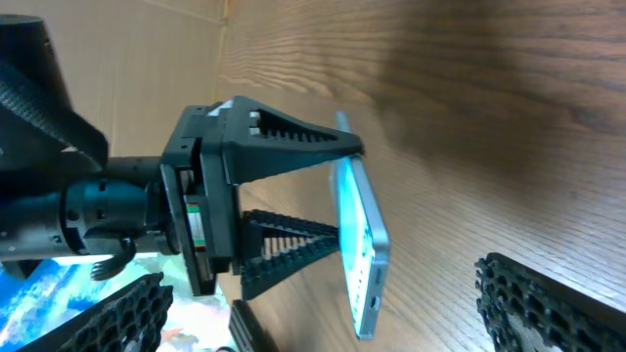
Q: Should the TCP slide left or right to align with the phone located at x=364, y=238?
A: Right, as far as I can tell.
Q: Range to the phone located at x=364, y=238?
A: 13.5 centimeters, roughly.
